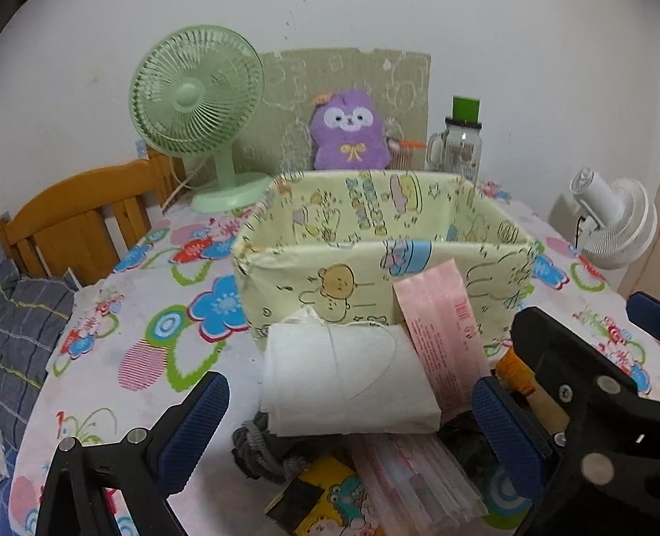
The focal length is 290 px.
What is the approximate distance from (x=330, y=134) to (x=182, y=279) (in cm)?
35.2

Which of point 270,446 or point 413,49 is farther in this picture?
point 413,49

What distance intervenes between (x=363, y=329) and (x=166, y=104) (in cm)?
40.7

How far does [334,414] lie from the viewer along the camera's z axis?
0.118m

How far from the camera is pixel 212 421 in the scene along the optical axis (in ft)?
0.287

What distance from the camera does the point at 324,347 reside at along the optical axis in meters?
0.145

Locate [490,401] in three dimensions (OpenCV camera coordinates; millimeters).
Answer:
(56, 46, 83)

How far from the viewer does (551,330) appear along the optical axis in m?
0.069

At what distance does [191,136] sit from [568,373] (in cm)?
47.0

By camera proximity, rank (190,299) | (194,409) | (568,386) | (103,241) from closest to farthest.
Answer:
(568,386) < (194,409) < (190,299) < (103,241)

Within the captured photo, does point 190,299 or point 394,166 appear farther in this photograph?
point 394,166

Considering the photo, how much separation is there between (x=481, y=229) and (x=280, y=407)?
8.18 inches

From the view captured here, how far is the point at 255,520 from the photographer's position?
0.376 ft

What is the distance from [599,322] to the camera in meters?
0.210

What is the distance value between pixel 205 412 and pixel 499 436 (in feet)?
0.327

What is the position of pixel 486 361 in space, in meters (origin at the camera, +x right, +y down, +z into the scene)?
(0.091, 0.054, 0.147)

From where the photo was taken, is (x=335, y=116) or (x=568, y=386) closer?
(x=568, y=386)

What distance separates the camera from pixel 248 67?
33.1cm

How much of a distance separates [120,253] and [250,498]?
0.823 metres

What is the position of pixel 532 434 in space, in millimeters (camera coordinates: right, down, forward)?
(58, 47, 58)

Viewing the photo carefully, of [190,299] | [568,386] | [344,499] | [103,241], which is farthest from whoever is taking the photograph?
[103,241]

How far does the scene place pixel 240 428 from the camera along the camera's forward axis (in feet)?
0.442

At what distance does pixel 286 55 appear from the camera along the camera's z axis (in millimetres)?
478
